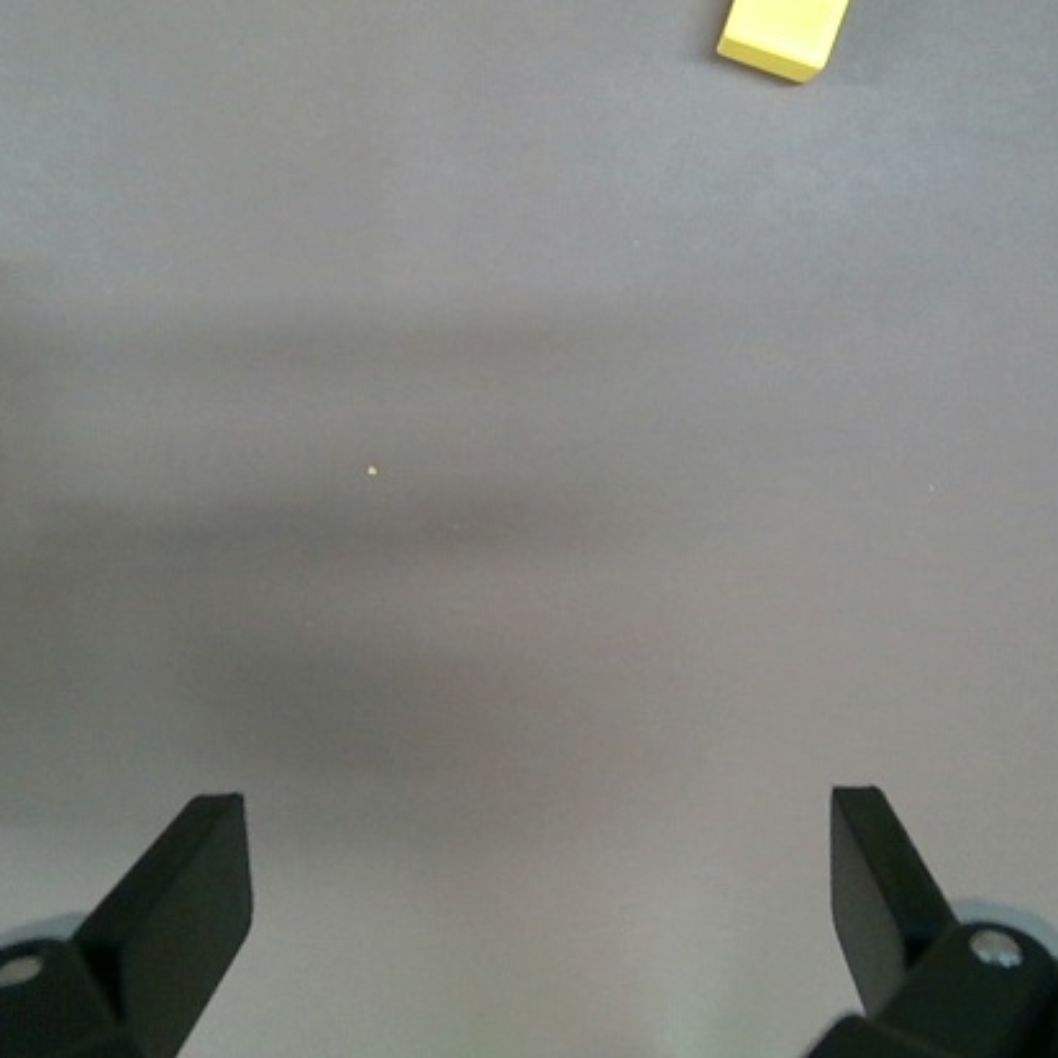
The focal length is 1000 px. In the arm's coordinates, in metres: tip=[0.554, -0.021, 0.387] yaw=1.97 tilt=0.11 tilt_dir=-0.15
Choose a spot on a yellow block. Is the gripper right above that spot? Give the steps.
Yellow block: at (785, 8)
Going straight down, the gripper lands at: (620, 408)
Gap right in the picture: about 0.078 m
Gap up in the picture: about 0.192 m
Picture right, in the arm's axes = (cos(yaw), sin(yaw)) = (cos(1.97), sin(1.97)) = (-0.389, 0.921)
Picture up, in the arm's axes = (-sin(yaw), cos(yaw)) = (-0.921, -0.389)
Move = gap right * picture right + gap up * picture up = 0.078 * (-0.389, 0.921) + 0.192 * (-0.921, -0.389) = (-0.207, -0.003) m
New position = tip + move = (0.554, -0.021) + (-0.207, -0.003) = (0.347, -0.024) m
Length of the move = sqrt((-0.207)^2 + (-0.003)^2) = 0.207 m
Lined up (within 0.02 m)? 0.207 >= 0.02, so no
